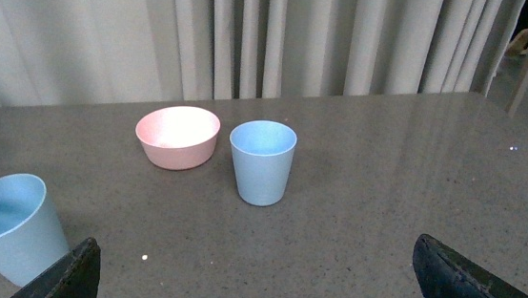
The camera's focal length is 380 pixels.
Right now, the cup near (263,144) is 374 millimeters from the gripper tips.
